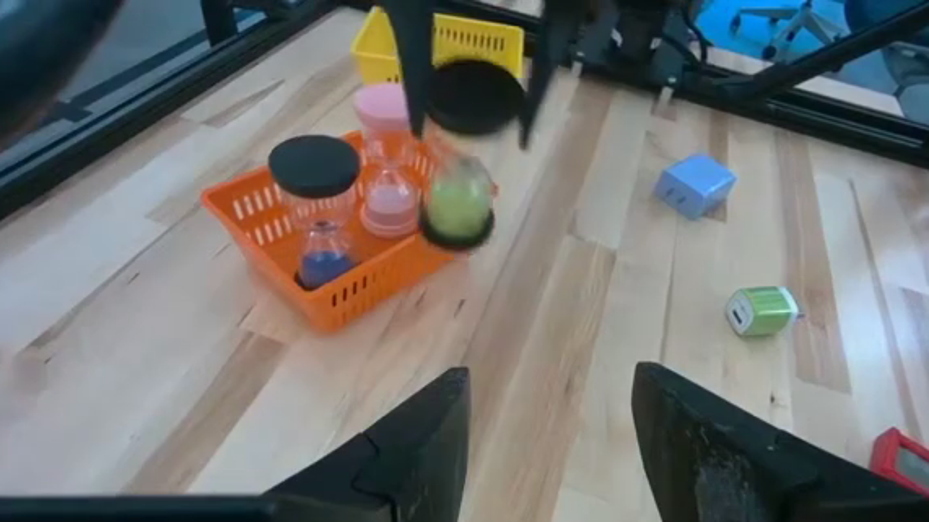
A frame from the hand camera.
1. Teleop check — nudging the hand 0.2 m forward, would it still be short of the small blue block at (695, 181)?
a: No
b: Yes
b: Yes
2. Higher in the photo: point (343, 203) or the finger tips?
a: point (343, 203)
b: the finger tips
a: point (343, 203)
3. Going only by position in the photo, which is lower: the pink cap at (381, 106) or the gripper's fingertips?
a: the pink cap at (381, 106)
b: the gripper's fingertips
b: the gripper's fingertips
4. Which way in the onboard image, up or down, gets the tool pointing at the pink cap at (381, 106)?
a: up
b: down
a: up
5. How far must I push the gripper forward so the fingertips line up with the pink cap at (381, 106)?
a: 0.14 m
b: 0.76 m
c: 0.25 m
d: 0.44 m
c: 0.25 m
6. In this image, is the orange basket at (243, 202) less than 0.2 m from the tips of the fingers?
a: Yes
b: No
b: No
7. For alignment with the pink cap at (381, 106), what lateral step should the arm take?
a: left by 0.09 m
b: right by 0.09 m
a: left by 0.09 m
